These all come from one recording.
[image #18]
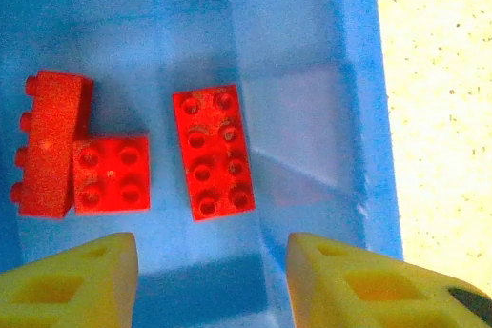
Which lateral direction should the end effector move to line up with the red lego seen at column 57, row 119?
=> left
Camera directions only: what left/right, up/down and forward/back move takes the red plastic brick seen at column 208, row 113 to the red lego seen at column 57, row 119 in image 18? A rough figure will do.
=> 6 centimeters to the left, 0 centimeters down, 2 centimeters back
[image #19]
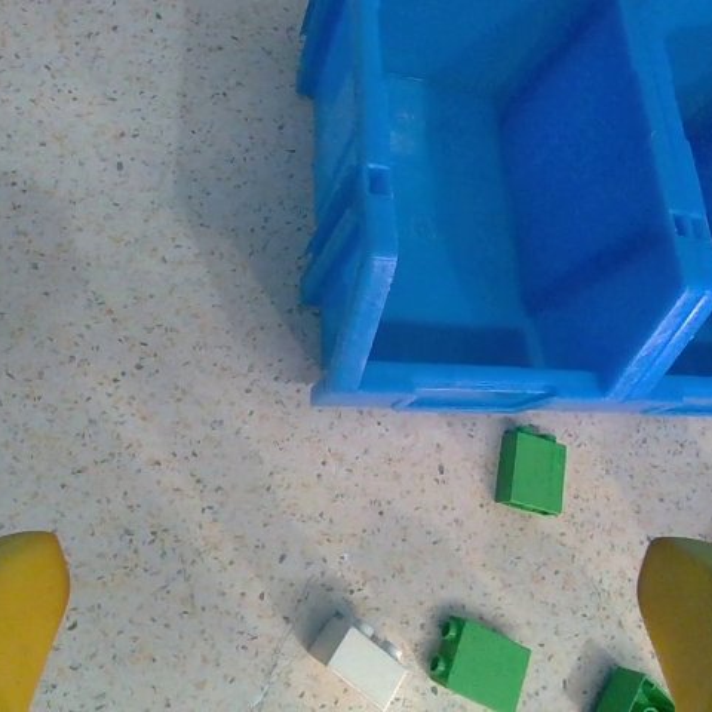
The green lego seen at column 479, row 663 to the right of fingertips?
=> yes
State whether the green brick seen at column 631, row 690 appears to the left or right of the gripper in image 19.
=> right
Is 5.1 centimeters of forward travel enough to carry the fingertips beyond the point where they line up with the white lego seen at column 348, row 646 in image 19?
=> no
